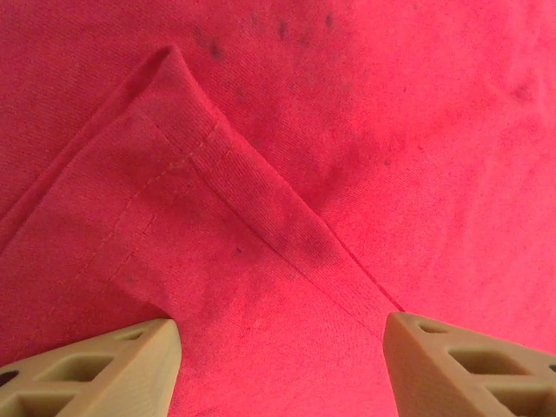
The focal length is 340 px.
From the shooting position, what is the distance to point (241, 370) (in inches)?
4.06

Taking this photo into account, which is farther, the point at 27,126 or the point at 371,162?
the point at 371,162

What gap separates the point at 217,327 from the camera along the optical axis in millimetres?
93

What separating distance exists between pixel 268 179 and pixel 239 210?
11mm

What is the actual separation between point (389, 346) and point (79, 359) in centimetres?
7.5

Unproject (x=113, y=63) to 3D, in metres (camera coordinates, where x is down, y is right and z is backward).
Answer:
(-0.029, -0.033, -0.069)

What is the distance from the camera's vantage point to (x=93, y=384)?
0.06 metres

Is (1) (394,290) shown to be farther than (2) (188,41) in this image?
Yes

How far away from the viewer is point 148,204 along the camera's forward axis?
79mm

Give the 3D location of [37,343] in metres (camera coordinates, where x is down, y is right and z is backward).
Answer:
(0.030, -0.052, -0.073)

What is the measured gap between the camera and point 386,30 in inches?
3.80

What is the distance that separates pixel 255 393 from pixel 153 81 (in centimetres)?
9.9

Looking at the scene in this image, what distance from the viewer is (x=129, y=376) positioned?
67 mm

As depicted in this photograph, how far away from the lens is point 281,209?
9.4 cm

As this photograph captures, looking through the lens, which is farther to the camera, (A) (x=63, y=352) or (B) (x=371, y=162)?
(B) (x=371, y=162)

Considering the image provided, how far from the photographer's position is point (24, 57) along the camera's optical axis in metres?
0.06
